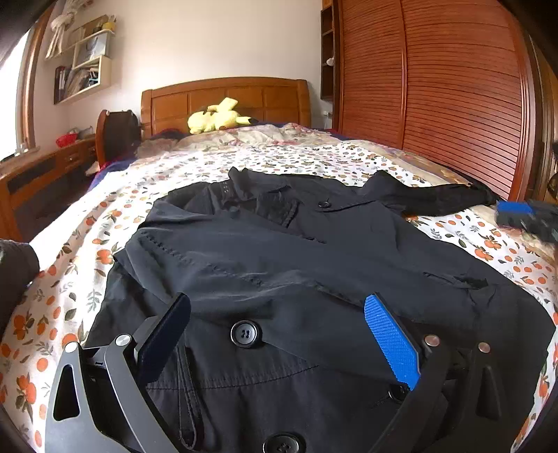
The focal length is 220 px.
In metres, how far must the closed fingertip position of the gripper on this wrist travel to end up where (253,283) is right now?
0.084

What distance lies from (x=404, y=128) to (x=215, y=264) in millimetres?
1174

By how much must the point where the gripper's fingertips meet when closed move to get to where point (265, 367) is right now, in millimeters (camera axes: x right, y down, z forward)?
(-8, 65, 7)

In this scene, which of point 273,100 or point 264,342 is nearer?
point 264,342

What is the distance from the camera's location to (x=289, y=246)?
27.0 centimetres

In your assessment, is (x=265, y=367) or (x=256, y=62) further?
(x=256, y=62)

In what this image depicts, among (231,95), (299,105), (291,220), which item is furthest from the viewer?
(299,105)

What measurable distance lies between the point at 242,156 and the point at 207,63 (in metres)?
1.350

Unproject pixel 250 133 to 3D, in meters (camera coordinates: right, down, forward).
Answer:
(-0.178, -0.682, 1.328)

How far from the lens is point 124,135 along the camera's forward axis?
41.43 inches

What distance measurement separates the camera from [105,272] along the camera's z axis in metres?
0.230

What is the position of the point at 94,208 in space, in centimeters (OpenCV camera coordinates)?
(-43.0, -6.2, 36.5)

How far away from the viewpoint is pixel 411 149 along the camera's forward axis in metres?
0.898

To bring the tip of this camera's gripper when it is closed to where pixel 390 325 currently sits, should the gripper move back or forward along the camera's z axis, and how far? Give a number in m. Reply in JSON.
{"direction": "back", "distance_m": 0.051}

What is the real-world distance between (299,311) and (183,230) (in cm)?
21.3

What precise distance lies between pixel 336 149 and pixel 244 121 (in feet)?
2.697

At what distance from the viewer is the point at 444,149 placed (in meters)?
0.696

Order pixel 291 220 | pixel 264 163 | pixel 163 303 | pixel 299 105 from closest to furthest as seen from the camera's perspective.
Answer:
pixel 163 303 → pixel 291 220 → pixel 264 163 → pixel 299 105

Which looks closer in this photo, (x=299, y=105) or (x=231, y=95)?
(x=231, y=95)

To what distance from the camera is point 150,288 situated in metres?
0.191

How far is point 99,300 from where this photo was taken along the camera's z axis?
0.610 ft

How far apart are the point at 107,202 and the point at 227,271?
430mm

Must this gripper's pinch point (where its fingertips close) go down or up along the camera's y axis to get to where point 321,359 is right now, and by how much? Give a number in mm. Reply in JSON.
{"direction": "down", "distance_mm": 60}

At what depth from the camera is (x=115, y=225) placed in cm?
34.5

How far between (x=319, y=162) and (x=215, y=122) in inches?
42.11

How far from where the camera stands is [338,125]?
1512 mm

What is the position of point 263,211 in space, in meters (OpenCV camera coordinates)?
(-0.024, -0.039, 0.368)
